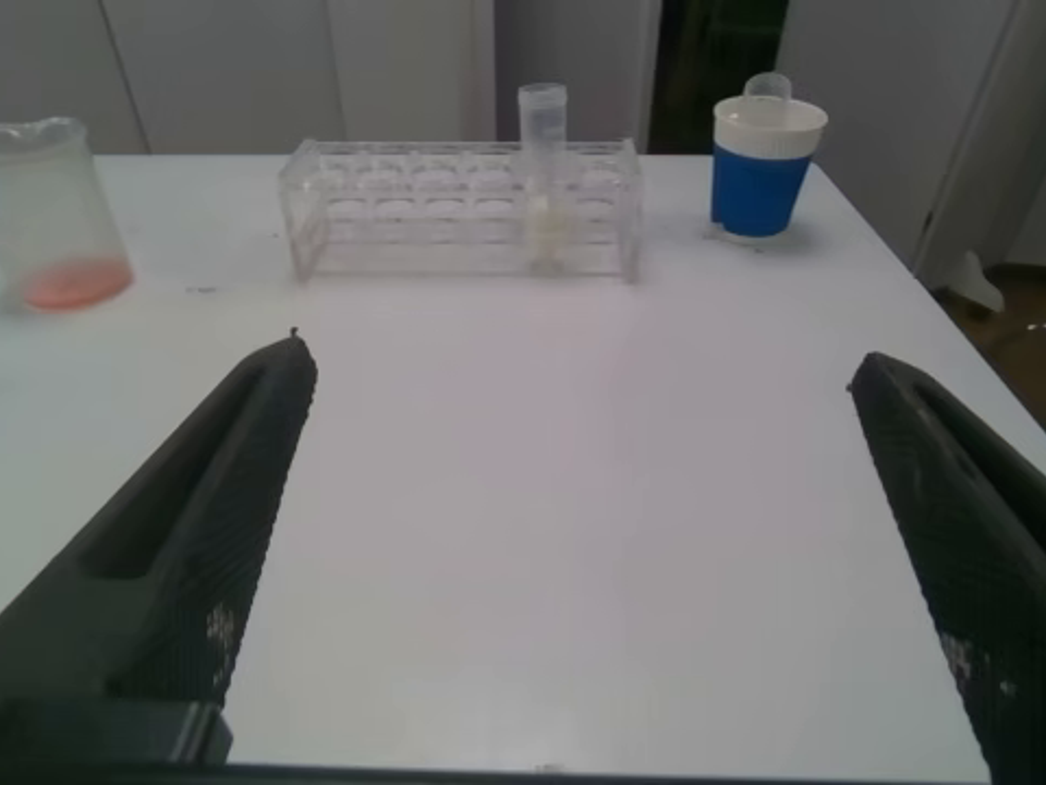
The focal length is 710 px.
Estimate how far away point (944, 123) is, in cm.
144.4
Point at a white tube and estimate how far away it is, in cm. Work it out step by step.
Pixel: (545, 186)
Edges: (542, 83), (548, 273)
Apparent size = √((548 − 542)² + (273 − 83)²) = 190 px
True size ≈ 12.2 cm
Depth = focal length × true size / apparent size = 710 × 12.2 / 190 = 45.6 cm
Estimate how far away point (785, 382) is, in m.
0.40
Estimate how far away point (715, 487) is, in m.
0.34
